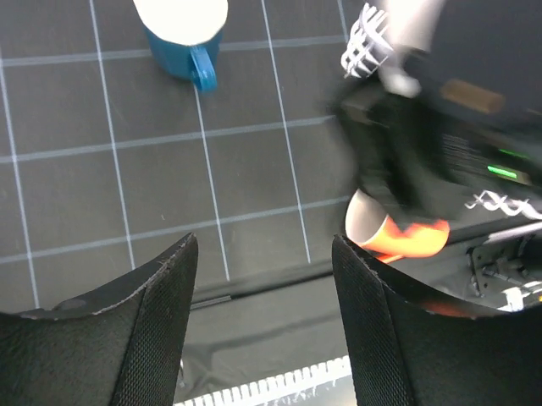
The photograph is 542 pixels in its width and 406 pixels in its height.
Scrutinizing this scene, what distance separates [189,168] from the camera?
40.1 cm

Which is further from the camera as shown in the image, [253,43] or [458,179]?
[253,43]

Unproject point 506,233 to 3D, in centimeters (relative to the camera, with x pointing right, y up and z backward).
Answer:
(35.1, -4.2, -49.1)

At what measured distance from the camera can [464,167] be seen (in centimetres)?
14.7

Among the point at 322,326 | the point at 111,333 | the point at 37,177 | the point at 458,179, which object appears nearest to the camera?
the point at 111,333

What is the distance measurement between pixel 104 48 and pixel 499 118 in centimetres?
41.8

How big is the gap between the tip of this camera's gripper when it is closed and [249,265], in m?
0.267

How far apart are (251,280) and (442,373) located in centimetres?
35.9

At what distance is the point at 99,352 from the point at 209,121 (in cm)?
37.3

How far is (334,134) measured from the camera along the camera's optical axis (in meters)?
0.443

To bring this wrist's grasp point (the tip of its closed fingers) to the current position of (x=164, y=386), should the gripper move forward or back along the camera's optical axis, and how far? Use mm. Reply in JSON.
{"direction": "back", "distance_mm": 46}

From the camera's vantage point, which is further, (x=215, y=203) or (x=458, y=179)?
(x=215, y=203)

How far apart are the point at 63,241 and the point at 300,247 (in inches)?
10.81

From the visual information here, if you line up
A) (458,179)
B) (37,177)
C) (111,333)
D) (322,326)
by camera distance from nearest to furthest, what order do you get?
(111,333) < (458,179) < (37,177) < (322,326)

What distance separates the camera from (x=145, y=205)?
38.8 centimetres

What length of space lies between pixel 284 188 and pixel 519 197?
11.87 inches

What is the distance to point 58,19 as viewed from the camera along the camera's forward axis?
1.249ft

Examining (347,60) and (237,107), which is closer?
(237,107)

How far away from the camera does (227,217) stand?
0.407 meters

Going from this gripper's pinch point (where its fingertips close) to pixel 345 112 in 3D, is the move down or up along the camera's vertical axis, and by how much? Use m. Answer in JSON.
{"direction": "up", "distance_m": 0.062}

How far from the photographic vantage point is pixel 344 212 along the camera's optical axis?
1.441 feet

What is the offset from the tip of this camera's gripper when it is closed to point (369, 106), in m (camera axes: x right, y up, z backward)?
(0.048, 0.063, -0.003)

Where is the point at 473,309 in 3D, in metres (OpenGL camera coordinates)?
(0.043, -0.022, -0.070)

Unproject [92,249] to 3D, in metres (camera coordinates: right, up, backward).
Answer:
(-0.203, -0.051, -0.374)

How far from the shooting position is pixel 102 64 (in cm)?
38.8

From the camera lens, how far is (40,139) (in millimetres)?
369

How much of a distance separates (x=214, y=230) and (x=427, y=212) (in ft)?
0.893
